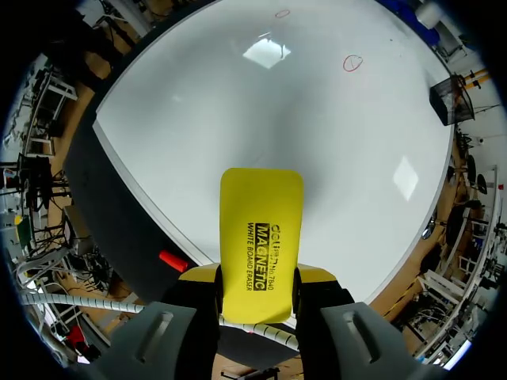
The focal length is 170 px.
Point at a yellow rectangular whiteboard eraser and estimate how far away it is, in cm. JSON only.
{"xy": [261, 199], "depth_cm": 8.7}
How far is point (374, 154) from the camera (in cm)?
16.8
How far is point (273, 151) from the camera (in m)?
0.172
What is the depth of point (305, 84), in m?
0.167
